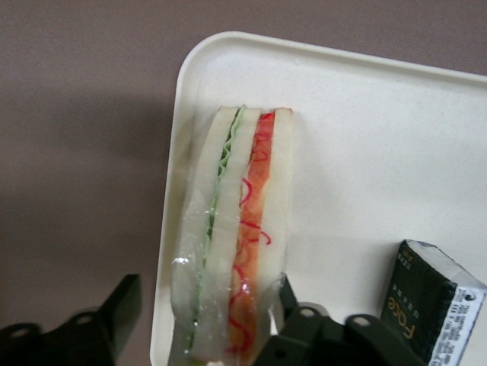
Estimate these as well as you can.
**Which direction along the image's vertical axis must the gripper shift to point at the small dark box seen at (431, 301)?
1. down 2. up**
1

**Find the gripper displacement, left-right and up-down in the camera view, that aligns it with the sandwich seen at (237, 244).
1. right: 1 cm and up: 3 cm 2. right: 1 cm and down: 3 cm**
1

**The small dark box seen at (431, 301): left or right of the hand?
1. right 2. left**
1

